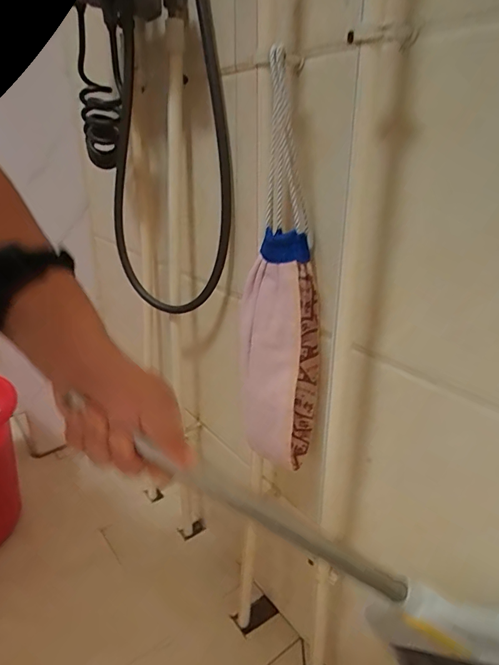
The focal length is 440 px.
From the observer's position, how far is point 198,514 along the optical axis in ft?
3.271

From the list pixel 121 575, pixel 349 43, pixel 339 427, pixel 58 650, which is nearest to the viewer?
pixel 349 43

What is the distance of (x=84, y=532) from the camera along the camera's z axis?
1.004 m

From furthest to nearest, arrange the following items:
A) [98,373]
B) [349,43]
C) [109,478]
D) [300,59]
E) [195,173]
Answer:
[109,478]
[195,173]
[300,59]
[349,43]
[98,373]

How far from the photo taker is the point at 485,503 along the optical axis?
425 millimetres

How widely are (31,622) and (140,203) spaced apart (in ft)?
2.693

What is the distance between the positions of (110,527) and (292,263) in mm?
832

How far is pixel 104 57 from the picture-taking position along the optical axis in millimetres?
742

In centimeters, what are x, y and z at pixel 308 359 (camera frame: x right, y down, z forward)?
(7.5, 3.5, 56.1)

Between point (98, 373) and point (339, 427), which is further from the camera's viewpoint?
point (339, 427)

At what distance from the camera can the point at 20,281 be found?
1.074ft

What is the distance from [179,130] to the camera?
0.675 meters

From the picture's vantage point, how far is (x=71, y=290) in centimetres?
34.1

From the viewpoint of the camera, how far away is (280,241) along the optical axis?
482mm

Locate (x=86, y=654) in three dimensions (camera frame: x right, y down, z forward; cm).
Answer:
(-28.6, 56.8, 77.1)

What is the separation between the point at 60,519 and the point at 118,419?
0.910m

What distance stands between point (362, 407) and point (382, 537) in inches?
6.17

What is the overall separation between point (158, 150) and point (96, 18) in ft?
0.708

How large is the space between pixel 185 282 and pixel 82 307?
439 mm

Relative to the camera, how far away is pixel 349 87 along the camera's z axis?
1.284 ft

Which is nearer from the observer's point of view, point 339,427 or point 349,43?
point 349,43

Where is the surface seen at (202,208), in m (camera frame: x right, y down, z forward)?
(-0.075, -0.197, 0.697)

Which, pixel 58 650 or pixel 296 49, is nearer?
pixel 296 49
